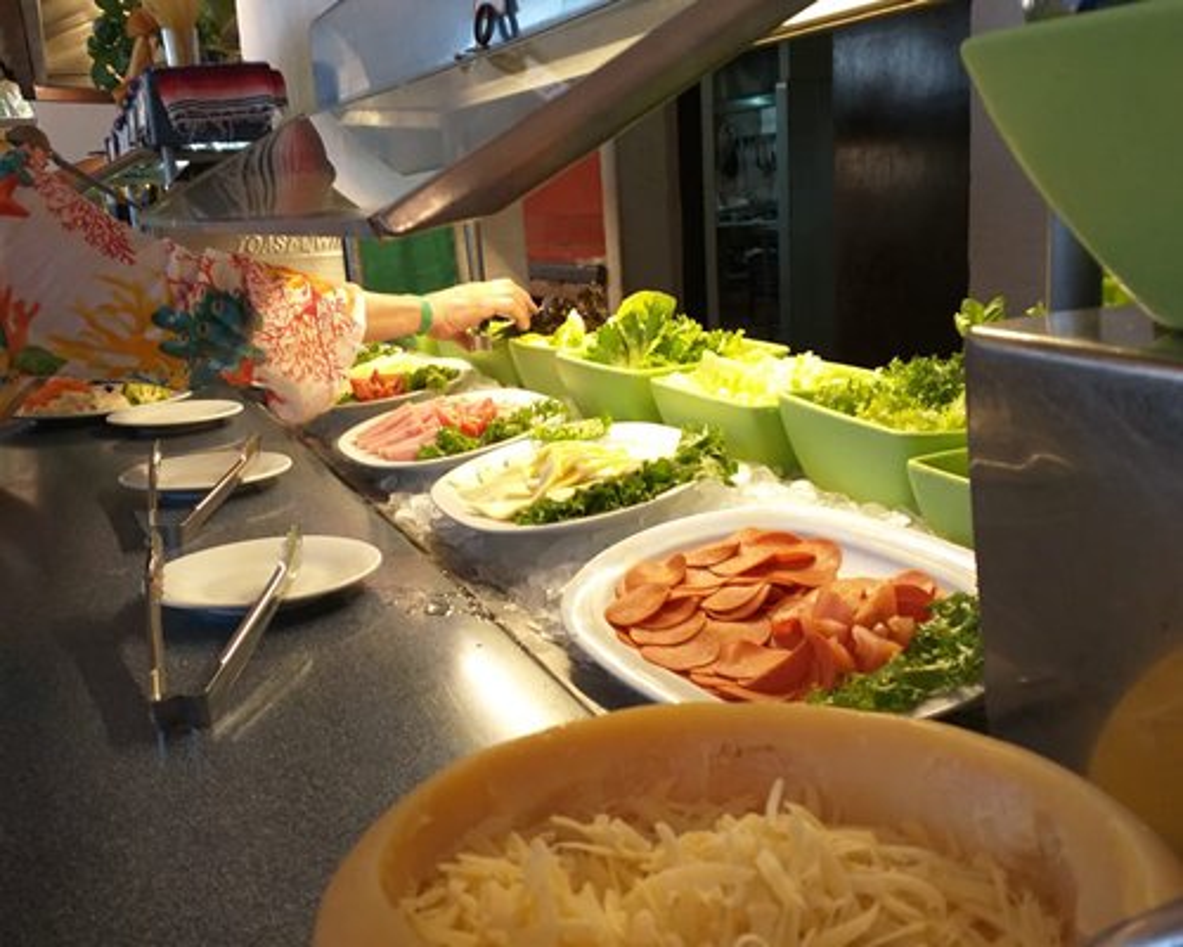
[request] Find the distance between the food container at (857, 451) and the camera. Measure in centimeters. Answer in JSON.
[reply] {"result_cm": 178.9}
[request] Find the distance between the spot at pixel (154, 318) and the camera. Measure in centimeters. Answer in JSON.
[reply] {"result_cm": 210.3}
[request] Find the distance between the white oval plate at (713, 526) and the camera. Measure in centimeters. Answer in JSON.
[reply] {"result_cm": 178.9}
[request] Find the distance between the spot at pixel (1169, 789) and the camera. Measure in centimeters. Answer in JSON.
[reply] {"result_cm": 111.4}
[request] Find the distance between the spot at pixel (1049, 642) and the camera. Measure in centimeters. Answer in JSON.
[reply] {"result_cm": 116.8}
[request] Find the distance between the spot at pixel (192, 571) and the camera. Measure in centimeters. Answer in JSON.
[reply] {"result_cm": 183.2}
